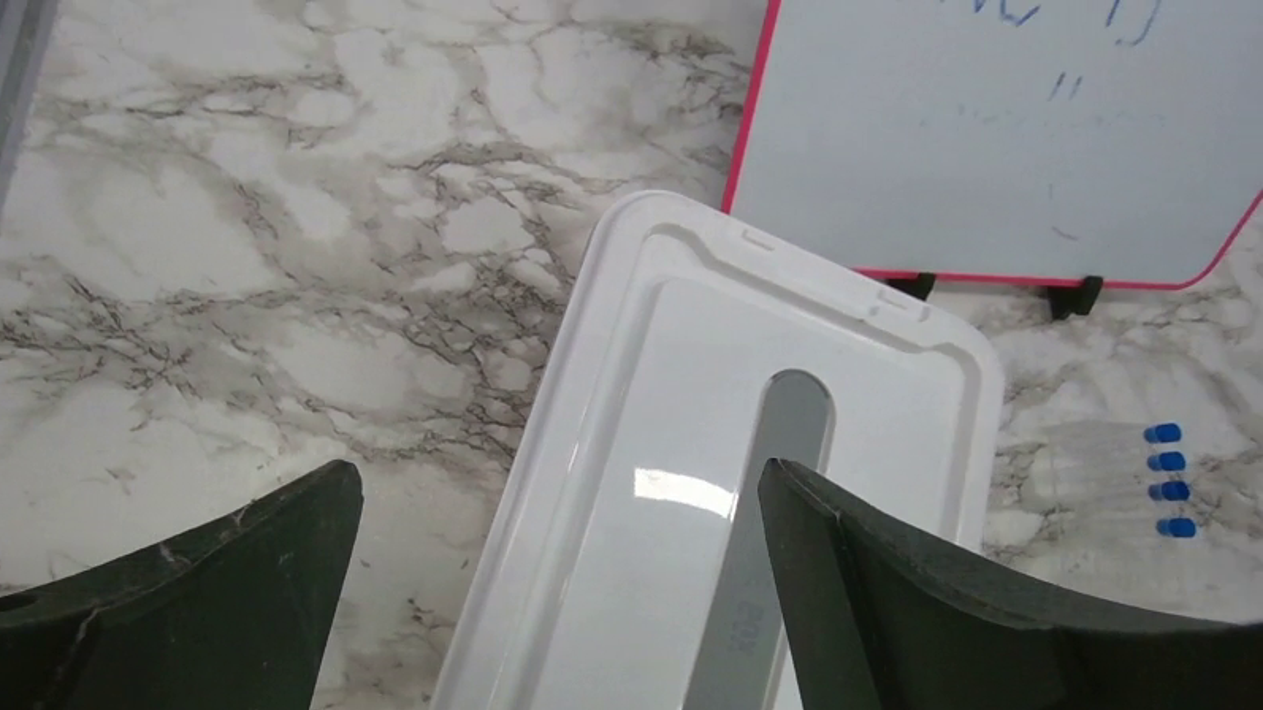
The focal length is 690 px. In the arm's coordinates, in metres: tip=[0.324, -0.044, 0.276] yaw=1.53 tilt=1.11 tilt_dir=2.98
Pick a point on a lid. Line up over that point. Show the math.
Lid: at (742, 355)
Going straight down, the gripper lands at: (502, 504)
Offset right in the picture: about 0.100 m
Offset up in the picture: about 0.064 m
Picture right, in the arm's axes = (cos(yaw), sin(yaw)) = (cos(1.53), sin(1.53)) = (0.041, 0.999)
Picture up, in the arm's axes = (-sin(yaw), cos(yaw)) = (-0.999, 0.041)
Move = offset right * picture right + offset up * picture up = 0.100 * (0.041, 0.999) + 0.064 * (-0.999, 0.041) = (-0.060, 0.103) m
New position = tip + move = (0.324, -0.044) + (-0.060, 0.103) = (0.264, 0.059) m
Length of the move = sqrt((-0.060)^2 + 0.103^2) = 0.119 m
Already lined up (within 0.02 m)? 0.119 >= 0.02, so no
